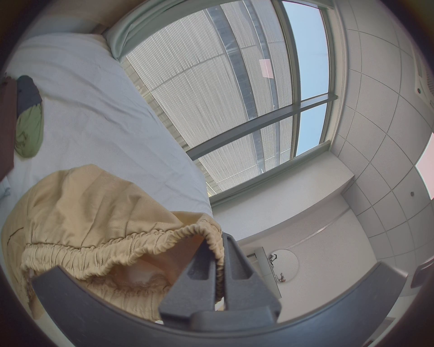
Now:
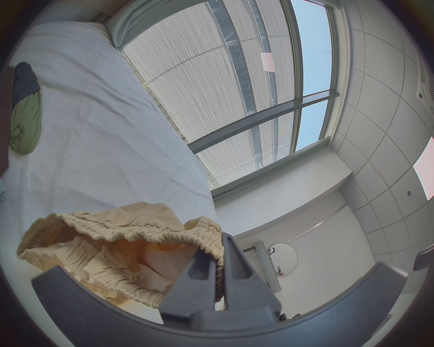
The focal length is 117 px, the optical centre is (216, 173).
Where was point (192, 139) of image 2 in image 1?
[194, 144]
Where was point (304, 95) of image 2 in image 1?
[302, 99]
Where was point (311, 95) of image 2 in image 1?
[309, 99]
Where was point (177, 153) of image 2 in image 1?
[174, 160]
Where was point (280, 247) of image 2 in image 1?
[281, 254]
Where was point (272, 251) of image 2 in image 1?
[274, 257]
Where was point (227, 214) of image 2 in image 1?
[226, 220]
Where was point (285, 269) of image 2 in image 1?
[286, 276]
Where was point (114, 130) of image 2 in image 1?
[110, 138]
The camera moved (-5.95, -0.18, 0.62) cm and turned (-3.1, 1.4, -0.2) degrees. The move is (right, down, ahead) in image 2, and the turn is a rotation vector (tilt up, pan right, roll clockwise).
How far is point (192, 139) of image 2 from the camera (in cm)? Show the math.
In image 1: (194, 144)
Lens distortion: small
With the camera's turn undone = (194, 144) rotated by (3.1, -1.4, 0.2) degrees = (191, 137)
Disparity in y = 137 - 139 = -2 px, too small to triangulate
Estimated depth ≈ 143.8 cm
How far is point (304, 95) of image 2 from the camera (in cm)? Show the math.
In image 1: (302, 99)
Lens distortion: too large to triangulate
Estimated depth ≈ 125.9 cm
